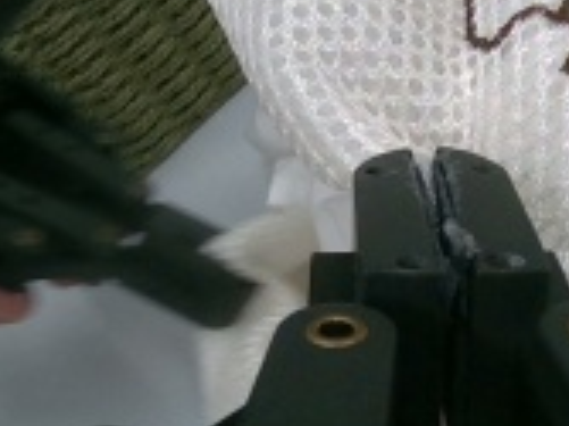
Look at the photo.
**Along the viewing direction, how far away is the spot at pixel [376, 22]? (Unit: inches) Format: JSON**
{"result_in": 6.1}

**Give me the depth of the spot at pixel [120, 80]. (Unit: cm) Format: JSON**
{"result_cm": 34.8}

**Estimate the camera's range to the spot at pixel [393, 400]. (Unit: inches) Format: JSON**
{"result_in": 2.5}

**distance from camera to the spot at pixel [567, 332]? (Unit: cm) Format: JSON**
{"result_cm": 6.8}

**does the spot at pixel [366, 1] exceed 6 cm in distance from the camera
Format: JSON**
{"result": true}

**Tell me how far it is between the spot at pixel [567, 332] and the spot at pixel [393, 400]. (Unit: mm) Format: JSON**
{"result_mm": 19}

